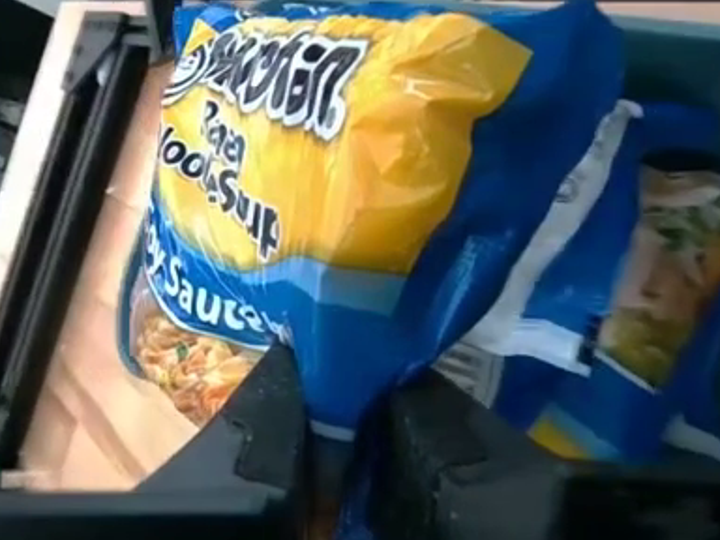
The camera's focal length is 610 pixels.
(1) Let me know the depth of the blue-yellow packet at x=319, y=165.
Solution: approximately 8.6 cm
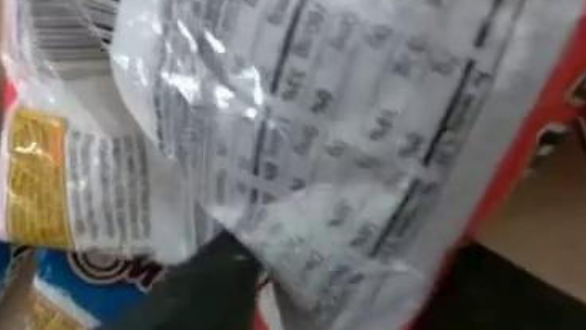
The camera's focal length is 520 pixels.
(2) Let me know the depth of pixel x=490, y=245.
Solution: approximately 12.0 cm
